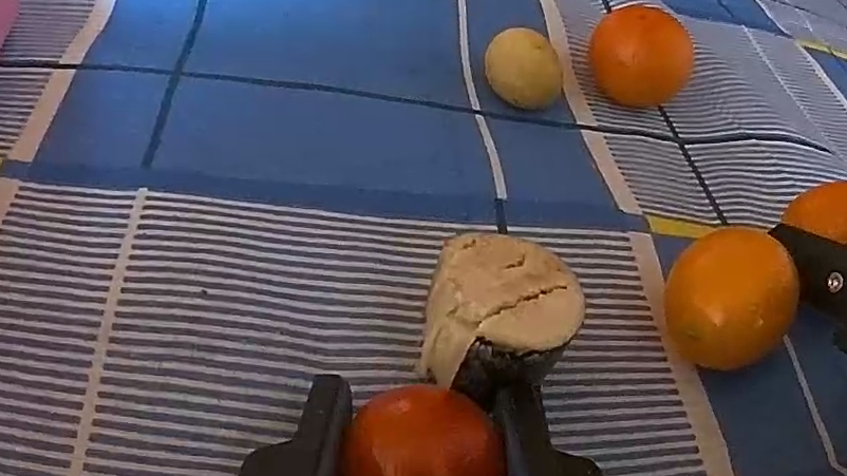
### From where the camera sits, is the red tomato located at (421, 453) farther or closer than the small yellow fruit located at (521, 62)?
closer

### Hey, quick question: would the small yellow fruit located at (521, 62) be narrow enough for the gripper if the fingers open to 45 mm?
yes

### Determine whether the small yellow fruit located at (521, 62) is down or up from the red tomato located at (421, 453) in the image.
up

